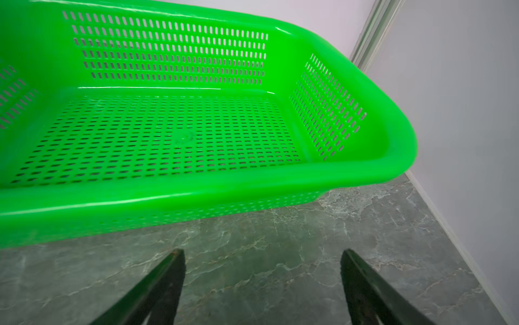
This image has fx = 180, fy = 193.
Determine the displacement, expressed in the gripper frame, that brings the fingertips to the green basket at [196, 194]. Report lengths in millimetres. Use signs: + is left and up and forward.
30, 37, 5
